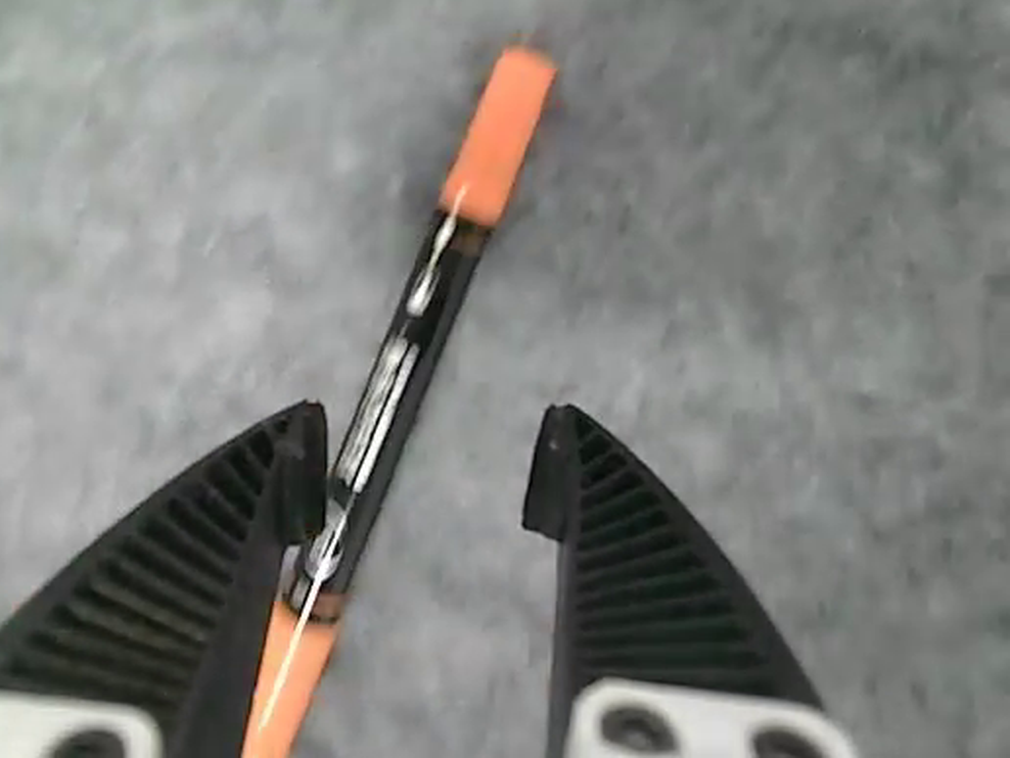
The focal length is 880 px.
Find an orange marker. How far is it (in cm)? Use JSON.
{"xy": [482, 179], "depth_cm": 14.5}
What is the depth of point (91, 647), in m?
0.083
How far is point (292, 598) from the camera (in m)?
0.155
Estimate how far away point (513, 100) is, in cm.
14.4
